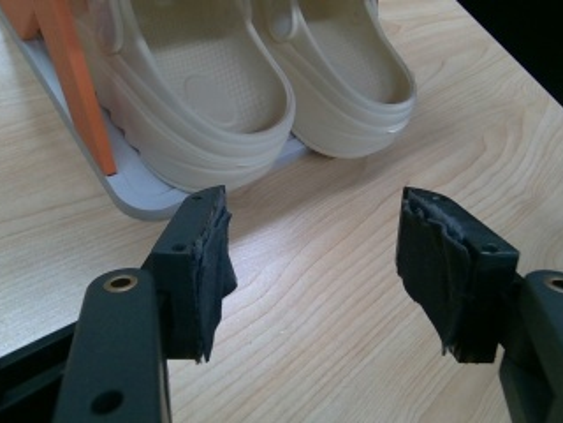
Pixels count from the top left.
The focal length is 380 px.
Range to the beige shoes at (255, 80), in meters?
0.226 meters
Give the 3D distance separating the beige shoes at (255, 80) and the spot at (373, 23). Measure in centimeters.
11.2 centimeters
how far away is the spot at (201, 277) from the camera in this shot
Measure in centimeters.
8.4 centimeters
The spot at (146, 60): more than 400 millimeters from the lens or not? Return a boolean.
false
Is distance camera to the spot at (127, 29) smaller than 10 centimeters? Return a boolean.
false
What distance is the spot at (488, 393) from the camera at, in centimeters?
24.3 centimeters
